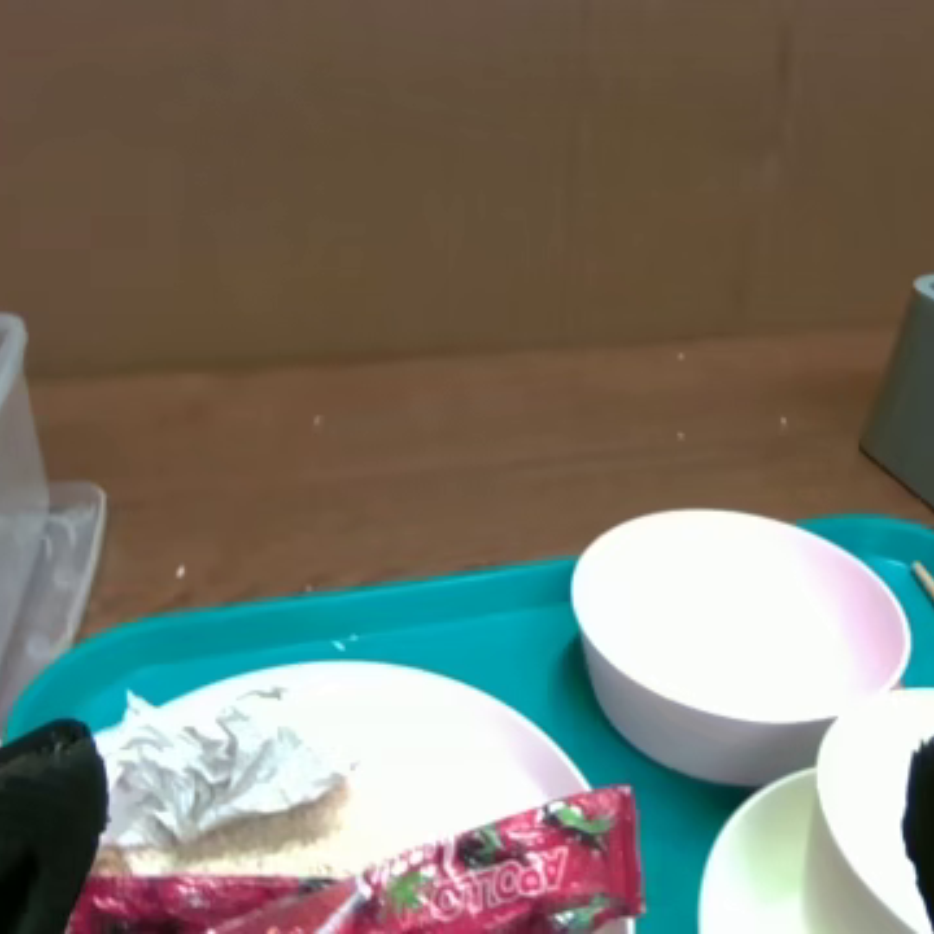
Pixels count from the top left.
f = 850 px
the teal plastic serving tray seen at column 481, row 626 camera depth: 36.5 centimeters
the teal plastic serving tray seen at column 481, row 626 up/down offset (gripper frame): down: 14.9 centimeters
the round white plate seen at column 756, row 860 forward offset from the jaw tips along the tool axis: 8.9 centimeters
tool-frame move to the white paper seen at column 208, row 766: left: 8.7 centimeters / down: 11.5 centimeters / forward: 11.2 centimeters
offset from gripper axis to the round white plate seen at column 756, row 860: right: 6.9 centimeters / down: 12.6 centimeters
